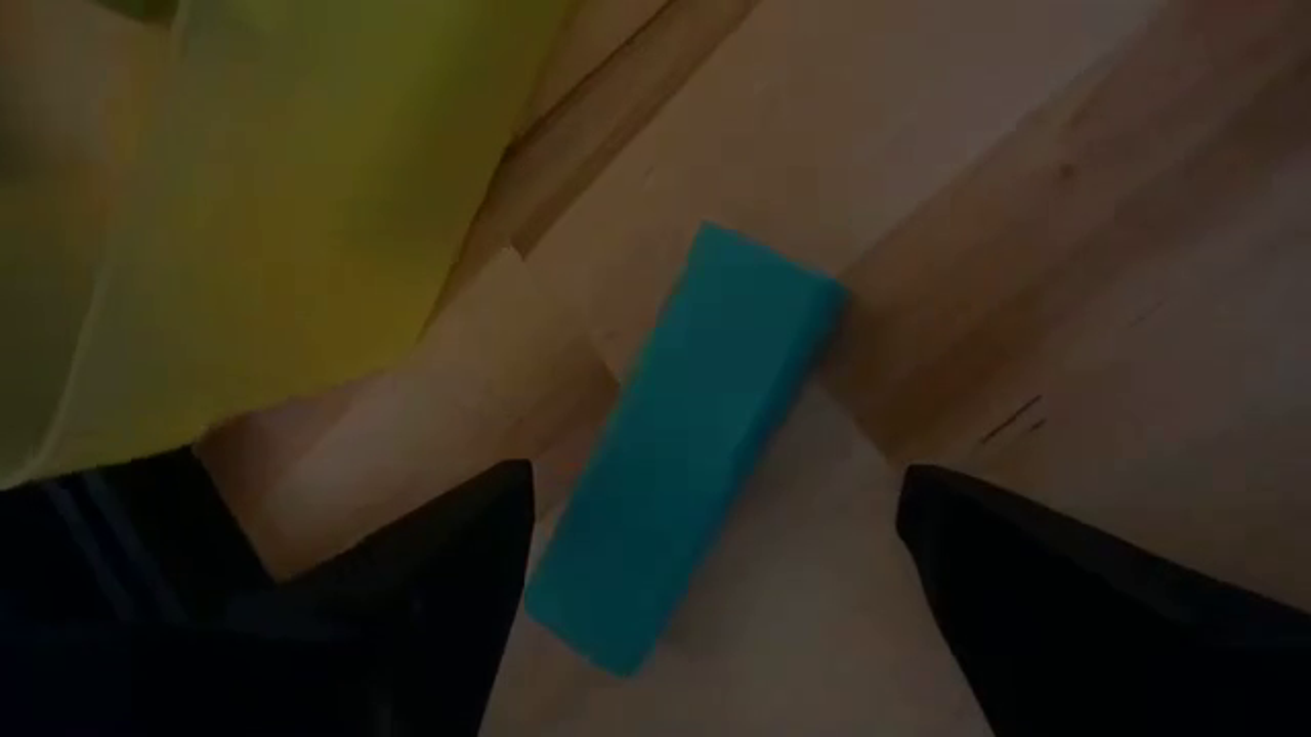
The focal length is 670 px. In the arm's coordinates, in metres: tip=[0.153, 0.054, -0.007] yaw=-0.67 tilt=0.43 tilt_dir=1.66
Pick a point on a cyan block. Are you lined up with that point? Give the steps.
Cyan block: at (687, 471)
Going straight down, the gripper lands at: (721, 490)
Gap right in the picture ≈ -0.005 m
Gap up in the picture ≈ 0.004 m
Picture right, in the arm's axes = (cos(yaw), sin(yaw)) = (cos(-0.67), sin(-0.67)) = (0.784, -0.621)
Picture up, in the arm's axes = (-sin(yaw), cos(yaw)) = (0.621, 0.784)
Move = gap right * picture right + gap up * picture up = -0.005 * (0.784, -0.621) + 0.004 * (0.621, 0.784) = (-0.001, 0.006) m
Goal = tip + move = (0.153, 0.054) + (-0.001, 0.006) = (0.152, 0.060) m
Length of the move = sqrt((-0.001)^2 + 0.006^2) = 0.006 m
Lined up (within 0.02 m)? 0.006 < 0.02, so yes
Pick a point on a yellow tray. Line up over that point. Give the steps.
Yellow tray: at (269, 205)
Going straight down, the gripper lands at: (721, 490)
Gap right in the picture ≈ -0.055 m
Gap up in the picture ≈ 0.043 m
Picture right, in the arm's axes = (cos(yaw), sin(yaw)) = (cos(-0.67), sin(-0.67)) = (0.784, -0.621)
Picture up, in the arm's axes = (-sin(yaw), cos(yaw)) = (0.621, 0.784)
Move = gap right * picture right + gap up * picture up = -0.055 * (0.784, -0.621) + 0.043 * (0.621, 0.784) = (-0.016, 0.068) m
Goal = tip + move = (0.153, 0.054) + (-0.016, 0.068) = (0.137, 0.122) m
Length of the move = sqrt((-0.016)^2 + 0.068^2) = 0.070 m
Lined up already (within 0.02 m)? 0.070 >= 0.02, so no
